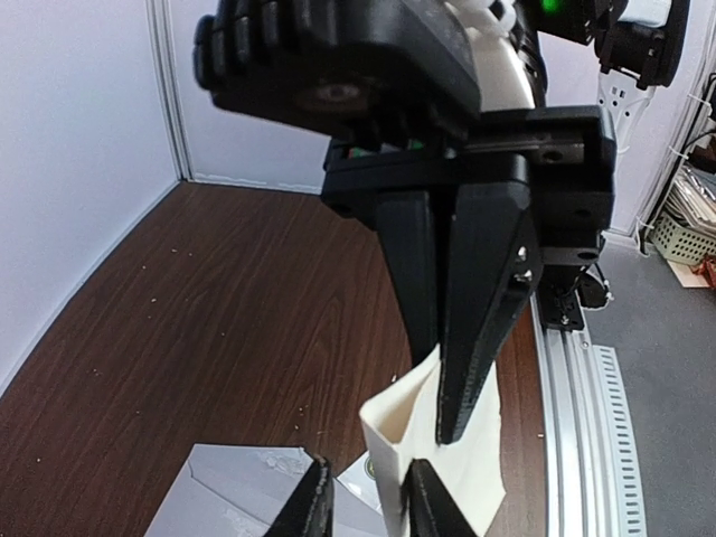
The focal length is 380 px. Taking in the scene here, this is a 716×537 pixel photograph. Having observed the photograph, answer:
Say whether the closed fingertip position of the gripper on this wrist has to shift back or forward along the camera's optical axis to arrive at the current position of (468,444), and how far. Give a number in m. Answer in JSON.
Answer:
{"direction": "forward", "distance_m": 0.041}

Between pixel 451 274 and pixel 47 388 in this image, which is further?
pixel 47 388

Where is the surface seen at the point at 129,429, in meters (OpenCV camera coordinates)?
(-0.270, 0.169, 0.347)

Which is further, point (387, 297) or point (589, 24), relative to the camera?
point (387, 297)

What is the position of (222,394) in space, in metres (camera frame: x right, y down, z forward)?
(-0.166, 0.130, 0.395)

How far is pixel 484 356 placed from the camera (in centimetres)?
11.6

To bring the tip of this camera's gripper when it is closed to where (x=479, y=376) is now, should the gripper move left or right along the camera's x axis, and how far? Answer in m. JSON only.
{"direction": "right", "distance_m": 0.035}

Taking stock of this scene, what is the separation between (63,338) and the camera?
423 millimetres

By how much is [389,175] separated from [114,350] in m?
0.48

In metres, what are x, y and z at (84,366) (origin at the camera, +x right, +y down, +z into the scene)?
(-0.377, 0.115, 0.396)

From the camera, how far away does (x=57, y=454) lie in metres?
0.30

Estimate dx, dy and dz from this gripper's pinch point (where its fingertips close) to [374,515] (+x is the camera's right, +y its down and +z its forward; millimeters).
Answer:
(5, 168, 215)

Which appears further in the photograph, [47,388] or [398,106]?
[47,388]

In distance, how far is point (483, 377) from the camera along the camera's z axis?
12.0 cm

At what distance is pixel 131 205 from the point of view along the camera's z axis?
25.05 inches

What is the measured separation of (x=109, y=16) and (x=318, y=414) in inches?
28.32

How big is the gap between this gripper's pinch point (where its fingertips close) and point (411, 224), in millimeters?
73

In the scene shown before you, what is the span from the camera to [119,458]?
0.32 metres

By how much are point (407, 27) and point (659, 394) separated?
1.868 ft

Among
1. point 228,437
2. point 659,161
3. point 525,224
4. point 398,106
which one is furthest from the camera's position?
point 659,161

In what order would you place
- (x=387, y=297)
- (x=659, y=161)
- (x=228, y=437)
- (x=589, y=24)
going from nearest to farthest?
1. (x=589, y=24)
2. (x=228, y=437)
3. (x=387, y=297)
4. (x=659, y=161)

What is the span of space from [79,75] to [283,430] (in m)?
0.62

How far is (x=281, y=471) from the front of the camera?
0.33m

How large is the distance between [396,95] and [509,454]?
1.300 feet

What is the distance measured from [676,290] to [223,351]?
782 mm

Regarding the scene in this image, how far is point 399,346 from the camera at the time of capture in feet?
1.51

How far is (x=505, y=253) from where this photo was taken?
97mm
